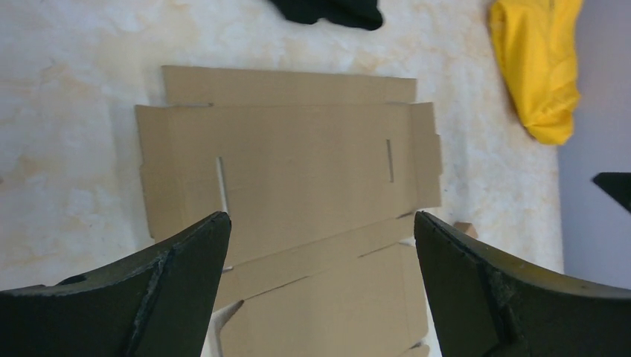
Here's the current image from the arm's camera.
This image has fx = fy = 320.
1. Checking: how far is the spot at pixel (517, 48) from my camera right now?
about 501 mm
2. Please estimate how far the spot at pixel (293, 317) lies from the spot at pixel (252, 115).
about 186 mm
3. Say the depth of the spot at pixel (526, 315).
about 67 mm
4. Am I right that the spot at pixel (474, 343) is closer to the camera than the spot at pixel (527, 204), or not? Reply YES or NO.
YES
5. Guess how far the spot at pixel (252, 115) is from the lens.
about 277 mm
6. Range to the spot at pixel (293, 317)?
about 294 mm
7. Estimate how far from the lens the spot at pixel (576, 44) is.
about 686 mm
